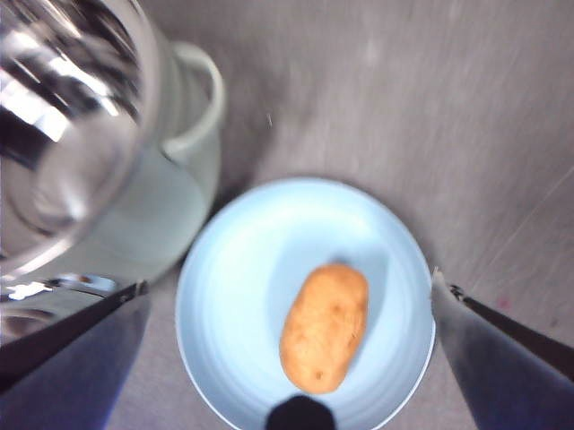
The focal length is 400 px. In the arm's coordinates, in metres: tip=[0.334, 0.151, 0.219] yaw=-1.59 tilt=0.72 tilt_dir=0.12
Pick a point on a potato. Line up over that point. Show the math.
Potato: at (326, 322)
Going straight down, the gripper lands at: (319, 326)
Offset right in the picture: about 0.005 m
Offset up in the picture: about 0.003 m
Picture right, in the arm's axes = (cos(yaw), sin(yaw)) = (cos(-1.59), sin(-1.59)) = (-0.019, -1.000)
Picture up, in the arm's axes = (-sin(yaw), cos(yaw)) = (1.000, -0.019)
Move = offset right * picture right + offset up * picture up = 0.005 * (-0.019, -1.000) + 0.003 * (1.000, -0.019) = (0.003, -0.005) m
Goal = tip + move = (0.334, 0.151) + (0.003, -0.005) = (0.337, 0.146) m
Distance to move = sqrt(0.003^2 + (-0.005)^2) = 0.006 m
Lined up to begin with (within 0.02 m)? 0.006 < 0.02, so yes
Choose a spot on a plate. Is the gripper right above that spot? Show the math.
Plate: at (249, 262)
Going straight down, the gripper lands at: (319, 326)
Offset right in the picture: about -0.061 m
Offset up in the picture: about 0.057 m
Picture right, in the arm's axes = (cos(yaw), sin(yaw)) = (cos(-1.59), sin(-1.59)) = (-0.019, -1.000)
Picture up, in the arm's axes = (-sin(yaw), cos(yaw)) = (1.000, -0.019)
Move = offset right * picture right + offset up * picture up = -0.061 * (-0.019, -1.000) + 0.057 * (1.000, -0.019) = (0.058, 0.060) m
Goal = tip + move = (0.334, 0.151) + (0.058, 0.060) = (0.392, 0.211) m
Distance to move = sqrt(0.058^2 + 0.060^2) = 0.083 m
Lined up (within 0.02 m)? 0.083 >= 0.02, so no
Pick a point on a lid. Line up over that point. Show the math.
Lid: at (78, 60)
Going straight down, the gripper lands at: (319, 326)
Offset right in the picture: about -0.196 m
Offset up in the picture: about 0.212 m
Picture right, in the arm's axes = (cos(yaw), sin(yaw)) = (cos(-1.59), sin(-1.59)) = (-0.019, -1.000)
Picture up, in the arm's axes = (-sin(yaw), cos(yaw)) = (1.000, -0.019)
Move = offset right * picture right + offset up * picture up = -0.196 * (-0.019, -1.000) + 0.212 * (1.000, -0.019) = (0.216, 0.192) m
Goal = tip + move = (0.334, 0.151) + (0.216, 0.192) = (0.550, 0.343) m
Distance to move = sqrt(0.216^2 + 0.192^2) = 0.289 m
Lined up to begin with (within 0.02 m)? 0.289 >= 0.02, so no
